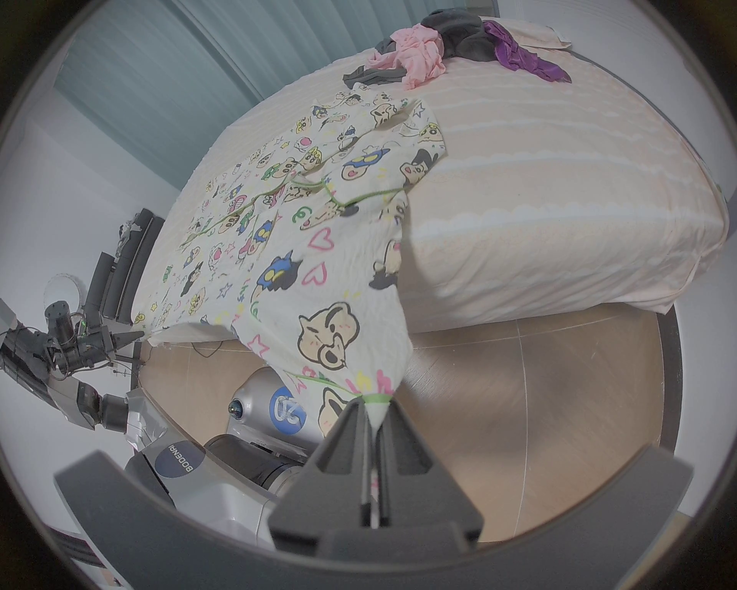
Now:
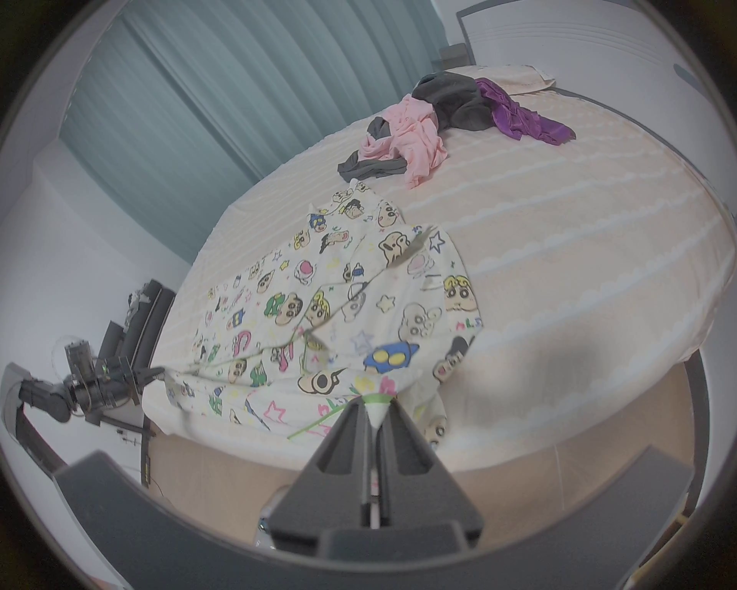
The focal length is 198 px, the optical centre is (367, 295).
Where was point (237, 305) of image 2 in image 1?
[235, 184]
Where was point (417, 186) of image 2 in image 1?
[413, 89]
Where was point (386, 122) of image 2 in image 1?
[393, 42]
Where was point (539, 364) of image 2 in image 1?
[495, 178]
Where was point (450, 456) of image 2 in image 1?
[413, 243]
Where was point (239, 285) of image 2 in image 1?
[239, 171]
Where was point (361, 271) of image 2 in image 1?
[352, 131]
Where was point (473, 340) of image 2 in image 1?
[439, 162]
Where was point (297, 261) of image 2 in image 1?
[297, 139]
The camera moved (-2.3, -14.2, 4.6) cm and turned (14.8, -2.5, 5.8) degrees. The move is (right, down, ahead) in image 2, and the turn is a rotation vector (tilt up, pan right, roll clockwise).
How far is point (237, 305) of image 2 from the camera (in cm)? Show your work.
Match in image 1: (235, 184)
Lens distortion: too large to triangulate
Estimated depth ≈ 38.3 cm
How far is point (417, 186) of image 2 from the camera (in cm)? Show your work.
Match in image 1: (413, 89)
Lens distortion: too large to triangulate
Estimated depth ≈ 32.6 cm
